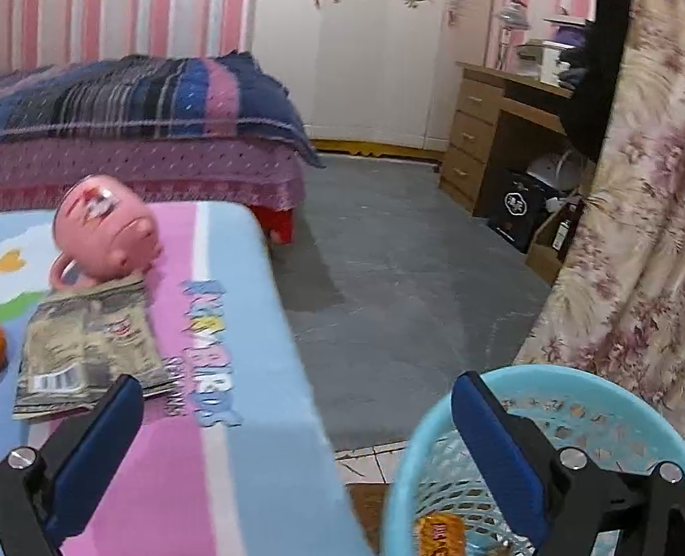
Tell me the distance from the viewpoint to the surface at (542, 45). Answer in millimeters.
That's 1644 millimeters.

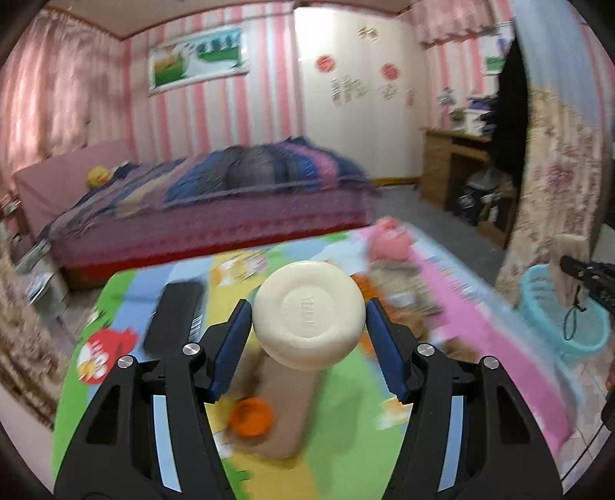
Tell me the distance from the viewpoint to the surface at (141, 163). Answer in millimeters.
That's 2448 millimeters.

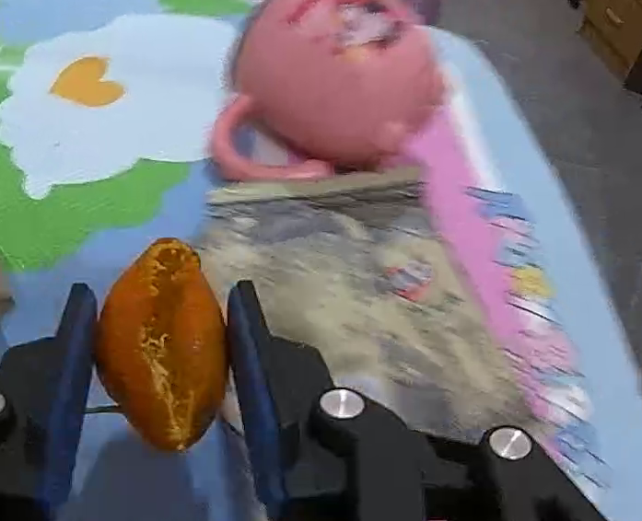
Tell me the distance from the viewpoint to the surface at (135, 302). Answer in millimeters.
That's 109 millimeters.

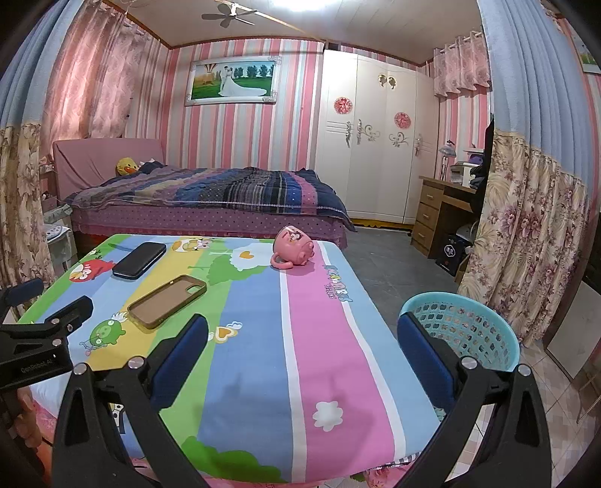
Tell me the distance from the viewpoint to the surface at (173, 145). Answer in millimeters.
That's 2782 millimeters.

